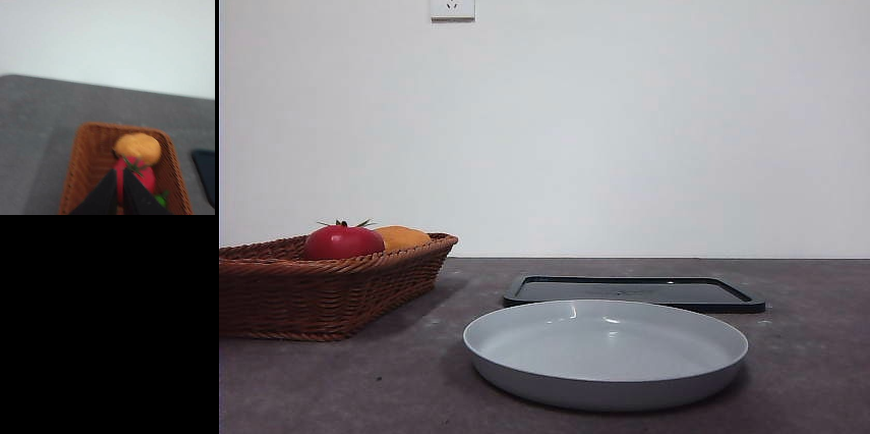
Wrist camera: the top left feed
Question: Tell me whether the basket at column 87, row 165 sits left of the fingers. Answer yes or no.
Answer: yes

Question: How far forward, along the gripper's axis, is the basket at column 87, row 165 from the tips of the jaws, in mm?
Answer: 281mm

